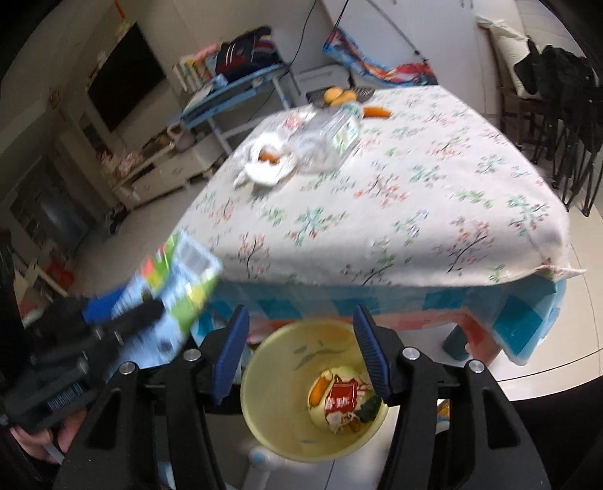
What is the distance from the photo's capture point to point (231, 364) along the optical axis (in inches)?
3.28

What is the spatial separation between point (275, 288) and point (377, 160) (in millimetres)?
196

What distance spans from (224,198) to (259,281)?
5.98 inches

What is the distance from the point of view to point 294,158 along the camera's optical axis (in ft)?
1.01

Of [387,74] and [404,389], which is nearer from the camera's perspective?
[404,389]

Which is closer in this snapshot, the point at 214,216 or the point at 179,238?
the point at 179,238

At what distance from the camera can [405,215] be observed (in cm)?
17.6

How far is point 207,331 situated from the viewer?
0.35 meters

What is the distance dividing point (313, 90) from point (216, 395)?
1456 millimetres

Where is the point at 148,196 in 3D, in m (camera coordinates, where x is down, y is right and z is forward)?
(-0.595, -1.618, 2.010)

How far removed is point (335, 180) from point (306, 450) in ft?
1.21

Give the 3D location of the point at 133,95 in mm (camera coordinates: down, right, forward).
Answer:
(-1519, -1610, 1381)

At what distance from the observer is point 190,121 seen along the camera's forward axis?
119.0cm

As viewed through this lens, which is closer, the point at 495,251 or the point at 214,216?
the point at 495,251

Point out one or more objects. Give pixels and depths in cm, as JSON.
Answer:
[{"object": "yellow plastic bin", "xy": [271, 362], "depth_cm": 36.2}]

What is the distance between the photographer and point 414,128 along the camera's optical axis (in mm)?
278

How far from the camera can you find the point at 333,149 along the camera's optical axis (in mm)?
240

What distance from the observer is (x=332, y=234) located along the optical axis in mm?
193
